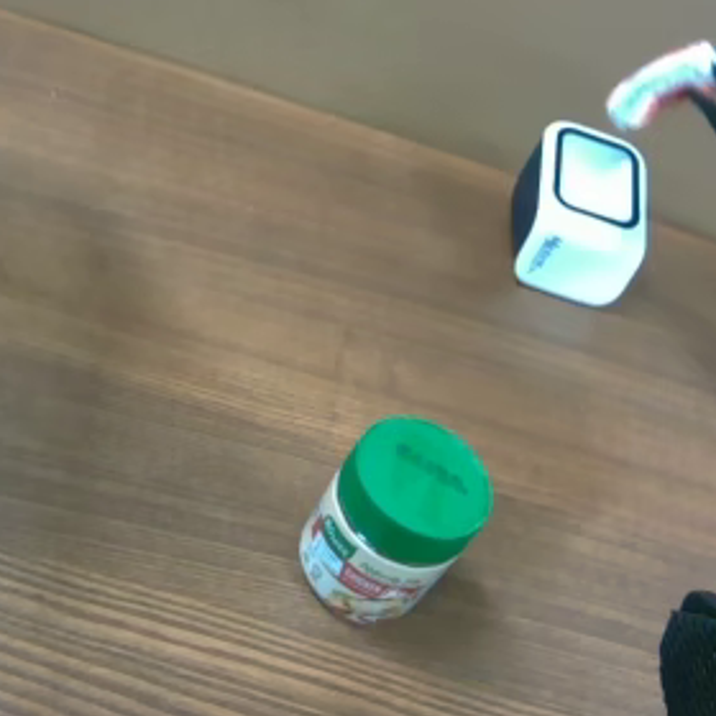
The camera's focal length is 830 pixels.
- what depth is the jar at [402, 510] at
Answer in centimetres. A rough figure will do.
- 35 cm
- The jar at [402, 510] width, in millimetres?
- 62 mm
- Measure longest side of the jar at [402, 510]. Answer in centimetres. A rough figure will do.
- 10 cm
